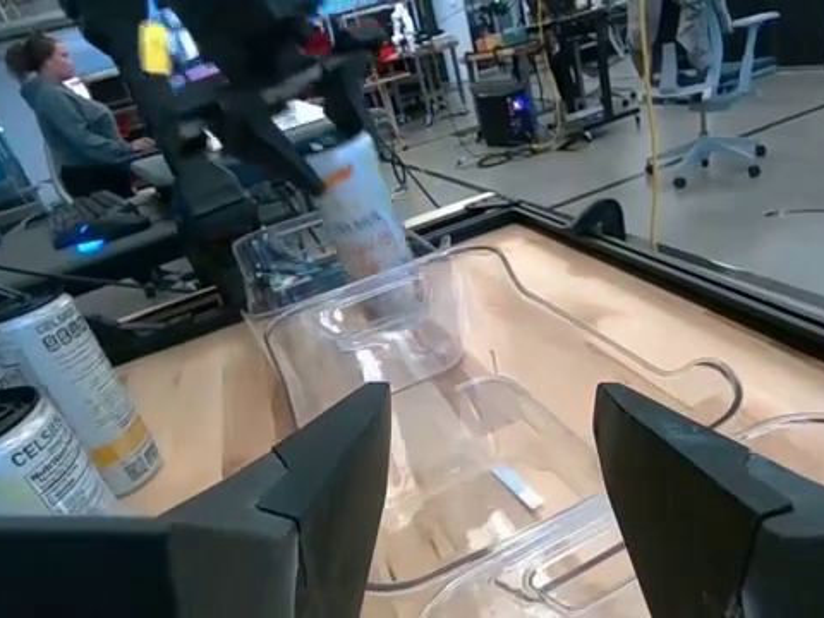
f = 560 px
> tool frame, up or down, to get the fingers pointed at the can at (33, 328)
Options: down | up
down
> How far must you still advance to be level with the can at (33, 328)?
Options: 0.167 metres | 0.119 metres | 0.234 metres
0.234 metres
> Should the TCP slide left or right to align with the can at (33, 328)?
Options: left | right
left
